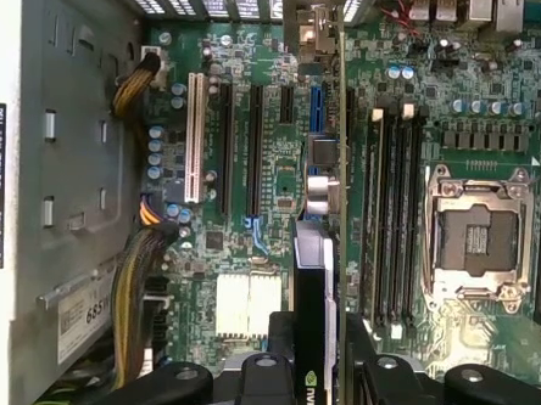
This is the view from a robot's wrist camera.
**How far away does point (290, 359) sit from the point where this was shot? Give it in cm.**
13.1 cm.

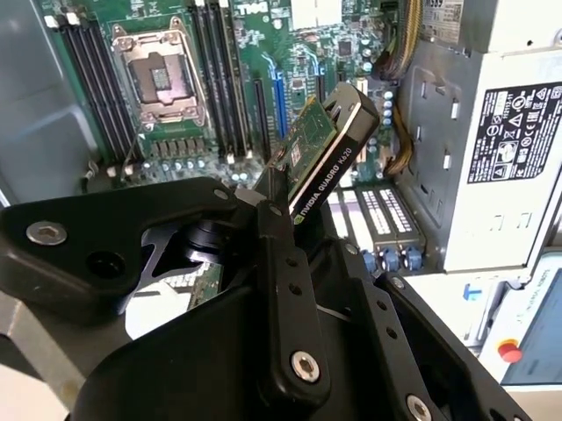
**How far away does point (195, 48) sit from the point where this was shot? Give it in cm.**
32.8 cm.

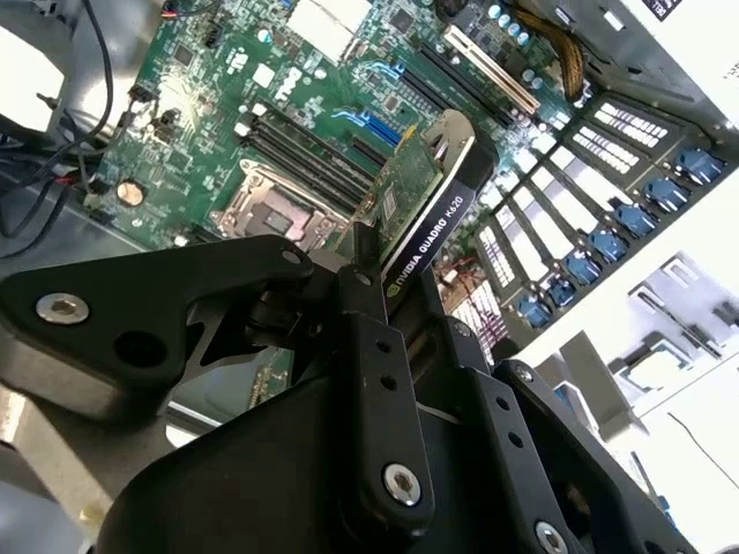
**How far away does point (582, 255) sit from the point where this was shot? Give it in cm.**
27.9 cm.

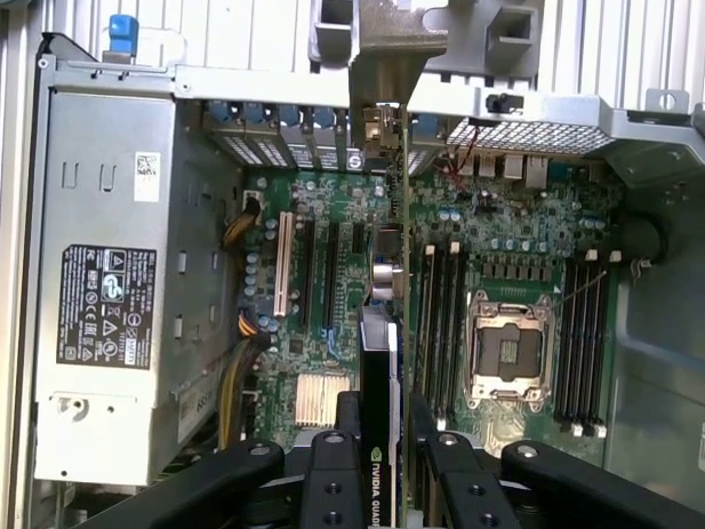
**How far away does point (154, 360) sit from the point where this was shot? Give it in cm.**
24.1 cm.

